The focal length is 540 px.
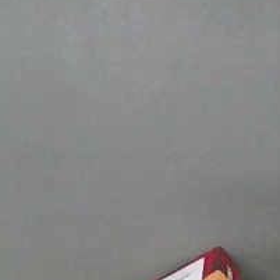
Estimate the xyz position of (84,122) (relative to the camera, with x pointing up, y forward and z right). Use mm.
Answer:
(18, 566, -55)

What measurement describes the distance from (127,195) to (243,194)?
0.394 feet

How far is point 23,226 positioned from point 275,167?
272 millimetres

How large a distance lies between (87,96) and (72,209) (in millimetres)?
120

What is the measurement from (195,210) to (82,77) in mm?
178

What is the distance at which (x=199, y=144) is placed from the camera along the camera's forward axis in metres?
0.550

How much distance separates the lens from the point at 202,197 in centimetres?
55.8

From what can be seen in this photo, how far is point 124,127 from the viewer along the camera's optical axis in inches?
22.05

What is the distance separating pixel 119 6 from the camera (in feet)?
1.781

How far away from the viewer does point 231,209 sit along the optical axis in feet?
1.822

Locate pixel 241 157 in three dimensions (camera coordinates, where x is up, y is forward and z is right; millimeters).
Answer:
(-19, 545, 105)

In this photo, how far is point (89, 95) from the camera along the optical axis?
1.840 feet

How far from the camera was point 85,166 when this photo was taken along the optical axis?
0.574m

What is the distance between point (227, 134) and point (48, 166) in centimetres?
18.9

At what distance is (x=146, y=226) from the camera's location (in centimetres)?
57.3

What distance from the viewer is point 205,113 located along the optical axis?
54.4 centimetres

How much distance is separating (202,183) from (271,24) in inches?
6.88

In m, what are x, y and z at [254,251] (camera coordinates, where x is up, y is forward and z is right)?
(-0.118, 0.559, 0.121)
